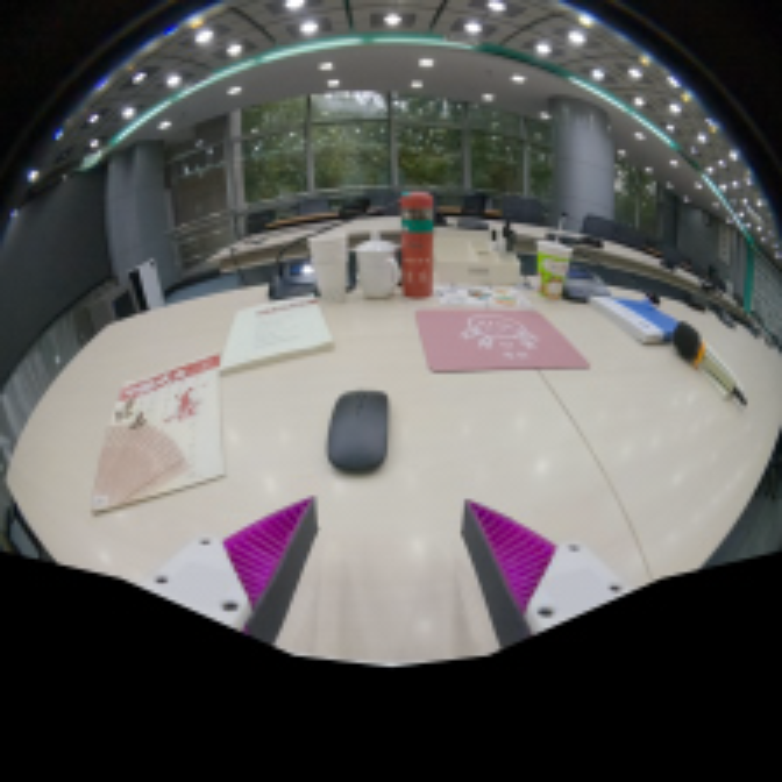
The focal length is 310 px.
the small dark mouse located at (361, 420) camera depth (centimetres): 29
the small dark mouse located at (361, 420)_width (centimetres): 5
